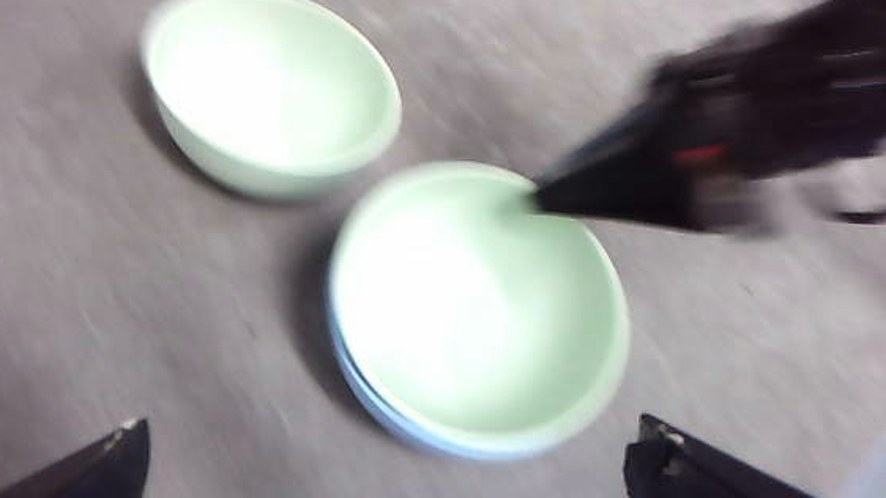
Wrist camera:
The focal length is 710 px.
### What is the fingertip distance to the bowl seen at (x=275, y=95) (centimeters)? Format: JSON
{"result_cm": 37.0}

